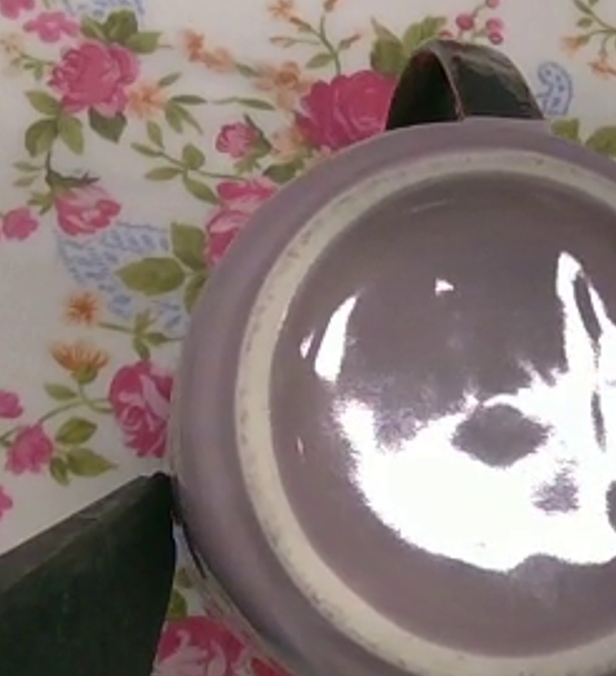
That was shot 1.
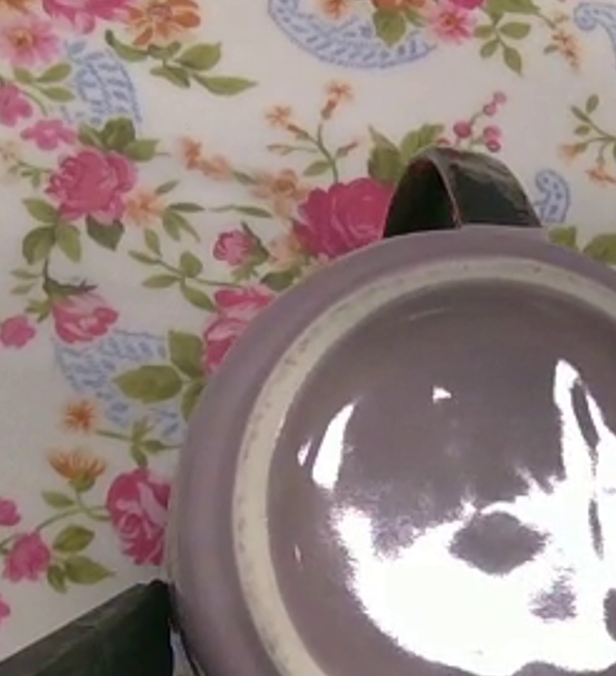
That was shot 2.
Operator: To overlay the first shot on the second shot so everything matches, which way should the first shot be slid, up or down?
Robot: Down
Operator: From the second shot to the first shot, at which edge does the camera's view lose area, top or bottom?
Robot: Top
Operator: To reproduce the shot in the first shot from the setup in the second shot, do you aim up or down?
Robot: Down
